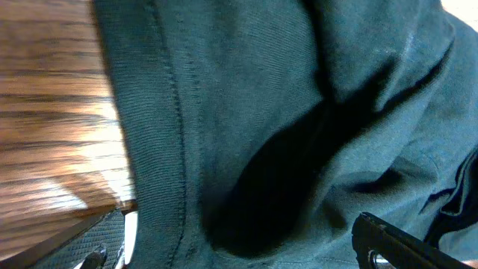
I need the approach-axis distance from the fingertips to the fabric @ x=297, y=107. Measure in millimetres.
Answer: approximately 35 mm
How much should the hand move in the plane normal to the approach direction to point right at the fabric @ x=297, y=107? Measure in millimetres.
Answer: right 27 mm / up 35 mm
